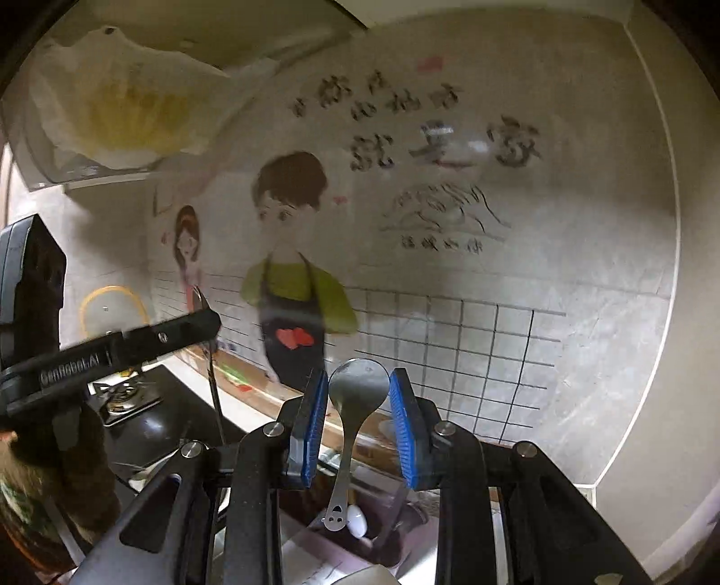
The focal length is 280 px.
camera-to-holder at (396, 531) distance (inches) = 8.8
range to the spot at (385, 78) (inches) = 10.1
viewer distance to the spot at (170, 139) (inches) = 13.6
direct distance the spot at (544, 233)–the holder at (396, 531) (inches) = 13.7
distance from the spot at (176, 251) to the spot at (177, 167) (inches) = 9.5
